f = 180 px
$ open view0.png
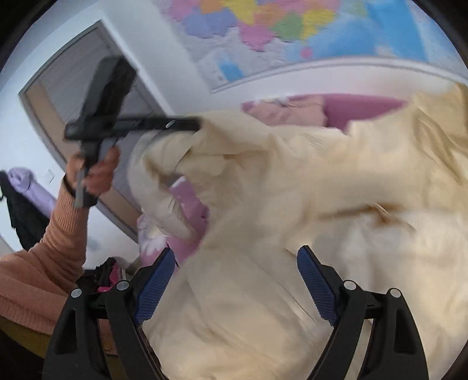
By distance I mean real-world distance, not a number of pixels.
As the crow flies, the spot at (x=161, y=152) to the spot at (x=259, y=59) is forty centimetres.
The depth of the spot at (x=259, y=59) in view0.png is thirty-seven centimetres.
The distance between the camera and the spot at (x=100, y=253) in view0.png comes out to one hundred twenty-five centimetres.
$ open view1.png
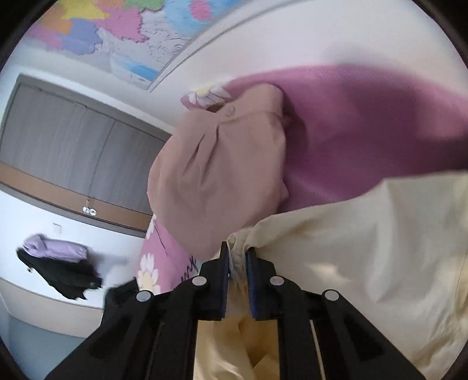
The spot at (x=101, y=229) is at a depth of one hundred eighteen centimetres.
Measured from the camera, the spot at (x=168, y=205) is twenty-five centimetres away.
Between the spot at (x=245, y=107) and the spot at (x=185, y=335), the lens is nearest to the spot at (x=185, y=335).
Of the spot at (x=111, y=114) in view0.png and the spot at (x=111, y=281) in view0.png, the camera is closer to the spot at (x=111, y=114) in view0.png.
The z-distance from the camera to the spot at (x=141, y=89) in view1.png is forty-six centimetres.
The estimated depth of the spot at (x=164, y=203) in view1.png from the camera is twenty-five centimetres.
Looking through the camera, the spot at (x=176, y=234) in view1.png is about twenty-five centimetres away.
